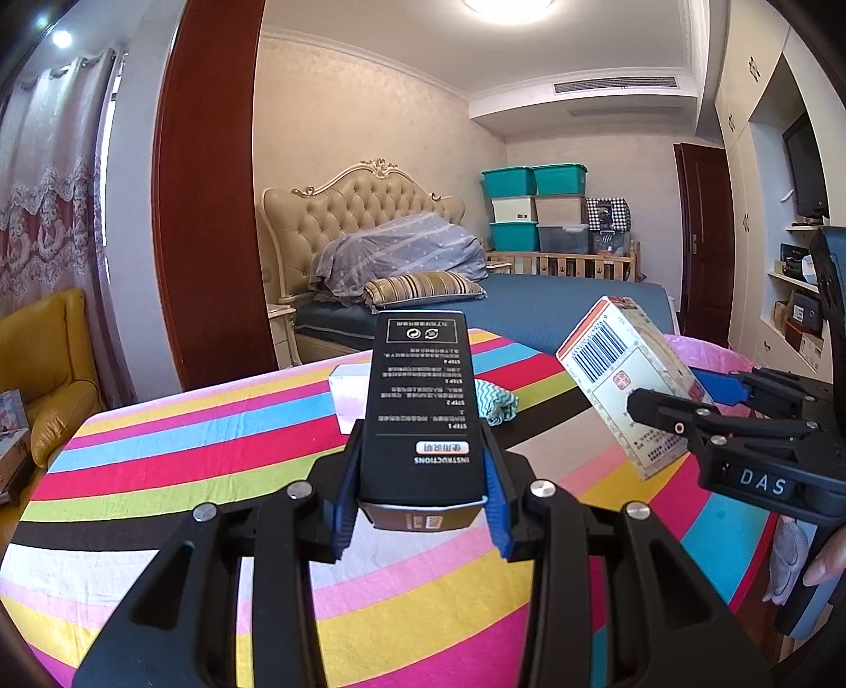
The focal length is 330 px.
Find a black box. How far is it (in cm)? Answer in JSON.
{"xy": [421, 474], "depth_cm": 9.3}
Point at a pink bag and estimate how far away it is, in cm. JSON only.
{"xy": [697, 354], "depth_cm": 41.5}
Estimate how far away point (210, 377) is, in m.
0.679
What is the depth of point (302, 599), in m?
0.044
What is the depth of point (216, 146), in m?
0.568
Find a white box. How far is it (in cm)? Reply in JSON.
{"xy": [615, 352], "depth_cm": 16.0}
